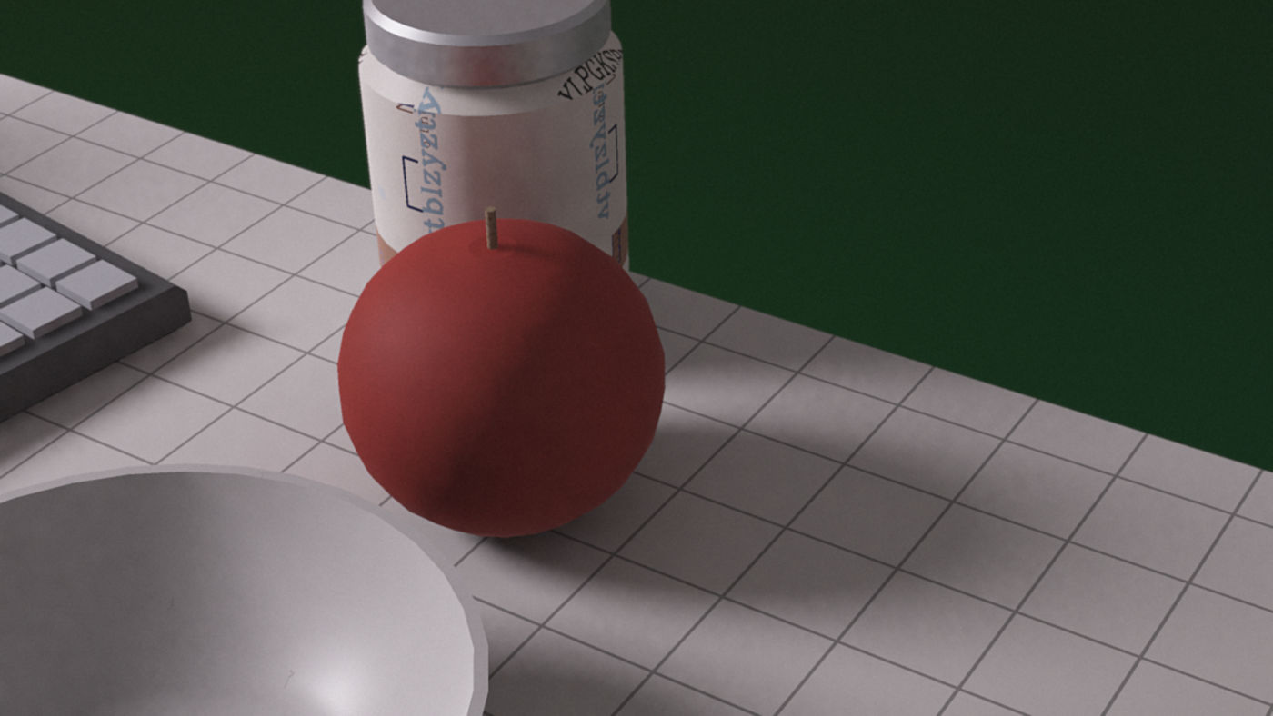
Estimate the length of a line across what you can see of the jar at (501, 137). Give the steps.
Physical size ≈ 6.8 cm
Opposite edges: (366, 137), (624, 137)
Size in the image = 624 - 366 = 258 px
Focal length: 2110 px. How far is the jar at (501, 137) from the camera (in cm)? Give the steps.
Distance from the camera = focal length * physical size / size in the image = 2110 * 6.8 / 258 = 55.6 cm
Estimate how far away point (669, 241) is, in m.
2.497
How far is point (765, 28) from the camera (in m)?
2.982
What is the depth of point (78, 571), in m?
0.475
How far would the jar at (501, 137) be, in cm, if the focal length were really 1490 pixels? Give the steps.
Distance from the camera = focal length * physical size / size in the image = 1490 * 6.8 / 258 = 39.3 cm
